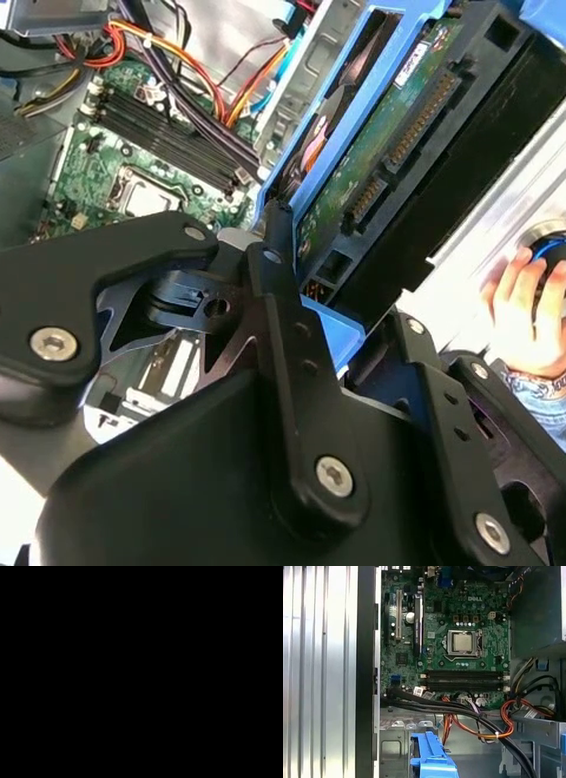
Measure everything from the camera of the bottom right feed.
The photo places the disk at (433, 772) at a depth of 108 millimetres.
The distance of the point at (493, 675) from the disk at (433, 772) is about 369 millimetres.
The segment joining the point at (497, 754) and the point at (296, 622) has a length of 444 millimetres.
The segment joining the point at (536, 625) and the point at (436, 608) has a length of 171 millimetres.
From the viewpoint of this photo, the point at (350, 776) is 429 millimetres away.
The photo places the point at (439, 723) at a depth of 394 millimetres.
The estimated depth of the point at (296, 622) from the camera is 454 millimetres.
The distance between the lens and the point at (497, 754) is 461 millimetres.
